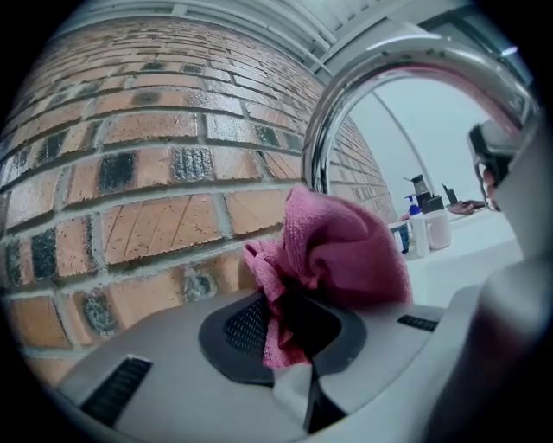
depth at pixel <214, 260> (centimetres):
11
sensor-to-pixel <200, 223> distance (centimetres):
11
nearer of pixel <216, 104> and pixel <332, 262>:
pixel <332, 262>
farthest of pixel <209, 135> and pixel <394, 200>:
pixel <394, 200>
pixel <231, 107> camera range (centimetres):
17
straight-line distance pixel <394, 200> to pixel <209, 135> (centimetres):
147
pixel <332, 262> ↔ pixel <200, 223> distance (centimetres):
12
